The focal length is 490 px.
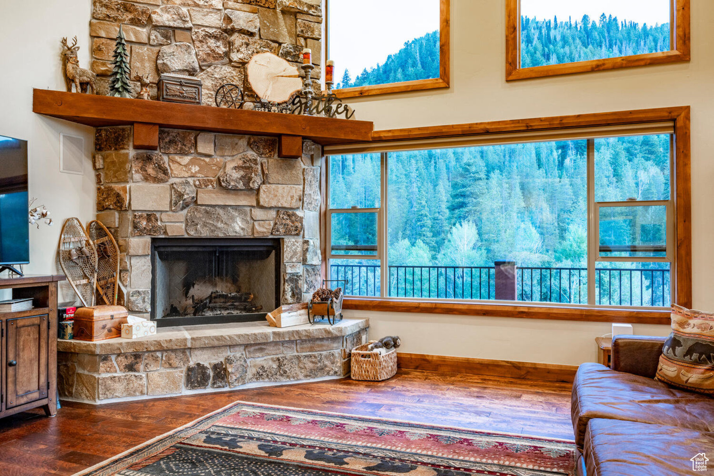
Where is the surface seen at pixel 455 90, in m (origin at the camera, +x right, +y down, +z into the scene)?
(0.83, -1.24, 4.12)

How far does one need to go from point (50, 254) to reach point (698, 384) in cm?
397

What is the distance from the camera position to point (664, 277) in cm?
367

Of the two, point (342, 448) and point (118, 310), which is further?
point (118, 310)

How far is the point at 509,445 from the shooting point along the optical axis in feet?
8.37

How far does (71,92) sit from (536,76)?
3449 millimetres

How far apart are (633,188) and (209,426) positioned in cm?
343

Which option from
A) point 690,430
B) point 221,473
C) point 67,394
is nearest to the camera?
point 690,430

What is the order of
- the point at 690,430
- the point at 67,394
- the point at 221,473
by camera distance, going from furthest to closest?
1. the point at 67,394
2. the point at 221,473
3. the point at 690,430

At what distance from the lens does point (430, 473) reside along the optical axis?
2.24 m

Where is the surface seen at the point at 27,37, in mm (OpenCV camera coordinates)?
(-2261, -1376, 3367)

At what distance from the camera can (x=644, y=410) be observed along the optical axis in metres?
1.95

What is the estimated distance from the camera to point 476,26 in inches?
160

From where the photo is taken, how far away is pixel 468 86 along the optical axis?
409 centimetres

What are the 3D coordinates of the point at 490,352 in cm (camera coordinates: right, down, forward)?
(110, 94, 402)

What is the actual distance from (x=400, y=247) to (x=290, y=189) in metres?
1.11

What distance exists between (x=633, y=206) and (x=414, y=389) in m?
2.16

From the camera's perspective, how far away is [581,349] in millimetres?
3785

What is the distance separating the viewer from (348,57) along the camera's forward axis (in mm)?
4539

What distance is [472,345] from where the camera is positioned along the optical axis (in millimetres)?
4074

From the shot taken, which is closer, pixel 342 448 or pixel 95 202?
pixel 342 448

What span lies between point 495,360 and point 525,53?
2.51 meters

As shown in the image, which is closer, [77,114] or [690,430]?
[690,430]
